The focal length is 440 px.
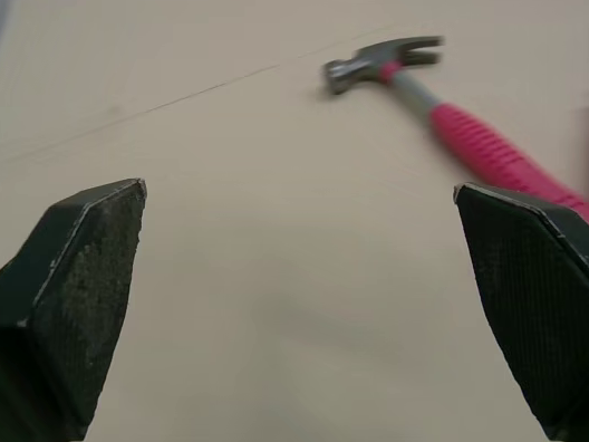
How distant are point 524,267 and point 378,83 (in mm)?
233

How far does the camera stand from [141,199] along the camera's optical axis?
0.097 metres

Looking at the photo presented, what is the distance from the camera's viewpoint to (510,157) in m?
0.208

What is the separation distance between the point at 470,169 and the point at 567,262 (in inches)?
6.74

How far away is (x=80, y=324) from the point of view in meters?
0.064

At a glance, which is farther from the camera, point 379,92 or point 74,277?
point 379,92

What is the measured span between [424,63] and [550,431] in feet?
0.870

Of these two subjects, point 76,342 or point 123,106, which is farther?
point 123,106

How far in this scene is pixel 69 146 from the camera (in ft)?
0.998

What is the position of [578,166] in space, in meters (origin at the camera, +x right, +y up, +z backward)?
(0.140, 0.027, -0.219)

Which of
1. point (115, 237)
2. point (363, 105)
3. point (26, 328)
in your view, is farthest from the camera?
point (363, 105)

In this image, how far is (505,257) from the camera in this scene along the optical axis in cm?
7.9

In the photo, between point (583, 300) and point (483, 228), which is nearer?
point (583, 300)

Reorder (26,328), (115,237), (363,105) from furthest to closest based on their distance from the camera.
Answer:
1. (363,105)
2. (115,237)
3. (26,328)

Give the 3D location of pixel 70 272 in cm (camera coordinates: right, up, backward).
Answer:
(-3.2, -0.7, -6.1)

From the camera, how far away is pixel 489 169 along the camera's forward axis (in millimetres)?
211

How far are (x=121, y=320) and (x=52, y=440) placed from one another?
0.072 feet

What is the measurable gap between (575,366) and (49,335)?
7.3 cm

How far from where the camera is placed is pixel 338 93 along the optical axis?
0.283 metres

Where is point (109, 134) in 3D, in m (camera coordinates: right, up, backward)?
(-0.131, 0.061, -0.305)

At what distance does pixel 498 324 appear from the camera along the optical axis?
8.2 centimetres

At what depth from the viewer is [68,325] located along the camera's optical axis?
61 mm
